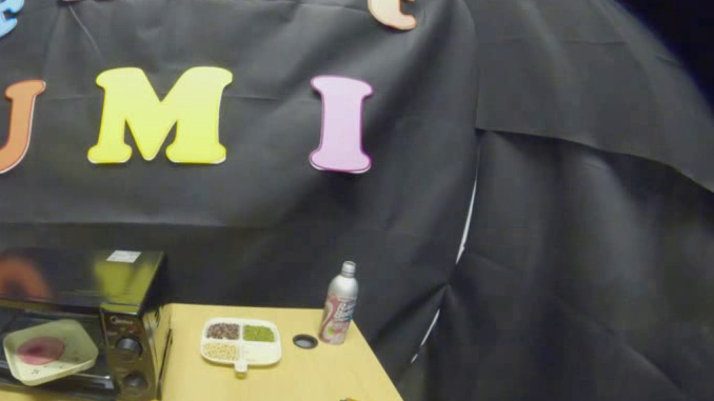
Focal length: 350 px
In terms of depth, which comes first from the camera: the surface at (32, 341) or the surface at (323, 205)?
Should be the surface at (32, 341).
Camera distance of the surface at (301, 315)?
Around 73.6 cm.
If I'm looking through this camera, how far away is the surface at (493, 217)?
The depth is 90.5 cm.
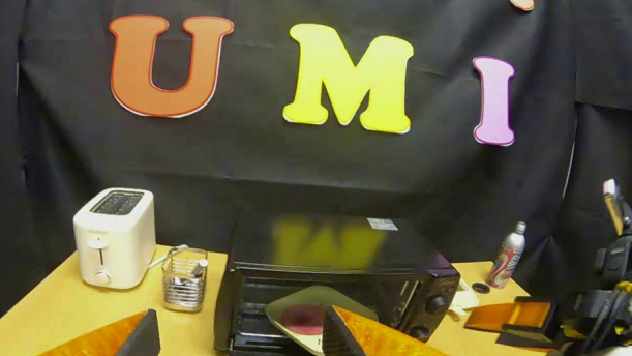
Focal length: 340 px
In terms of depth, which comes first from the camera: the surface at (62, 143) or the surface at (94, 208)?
Should be the surface at (94, 208).
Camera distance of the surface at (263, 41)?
Around 73.8 cm.
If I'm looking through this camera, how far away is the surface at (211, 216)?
The depth is 77.2 cm.
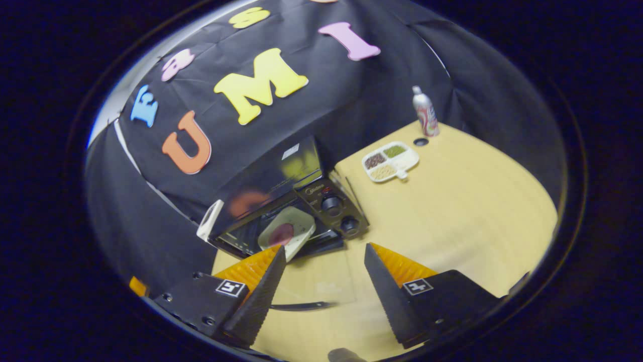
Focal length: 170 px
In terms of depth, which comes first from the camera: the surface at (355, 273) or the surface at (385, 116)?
Should be the surface at (355, 273).
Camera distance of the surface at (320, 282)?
Around 27.4 cm.
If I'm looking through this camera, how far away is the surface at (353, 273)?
The depth is 26.0 cm.
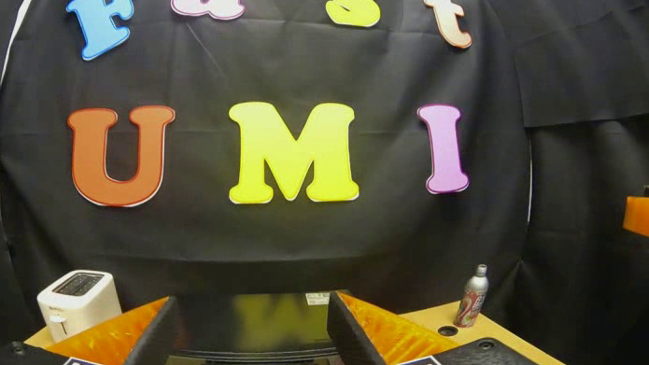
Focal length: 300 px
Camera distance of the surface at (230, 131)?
Around 71.8 cm.
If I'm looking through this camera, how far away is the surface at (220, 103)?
The depth is 71.4 cm.
